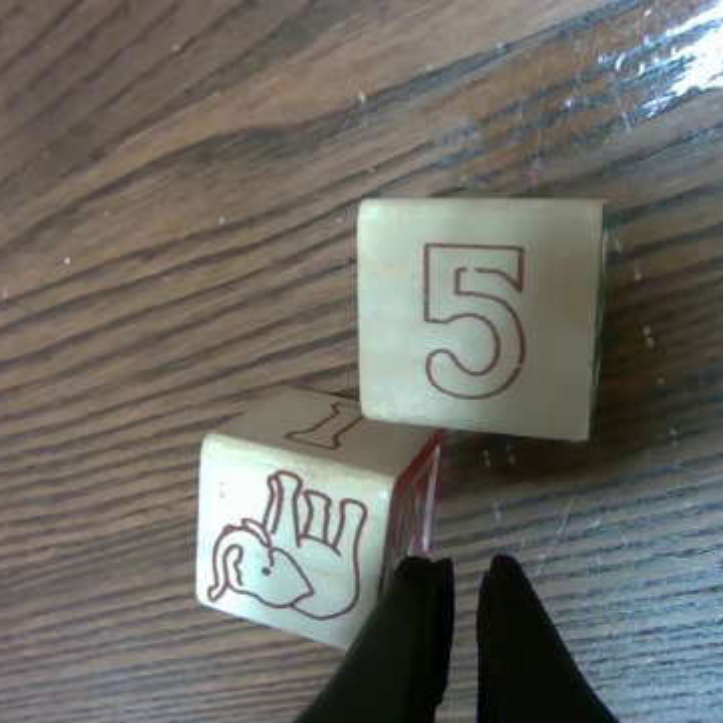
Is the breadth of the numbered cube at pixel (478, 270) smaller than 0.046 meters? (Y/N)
Y
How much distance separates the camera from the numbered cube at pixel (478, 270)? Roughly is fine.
0.08 meters
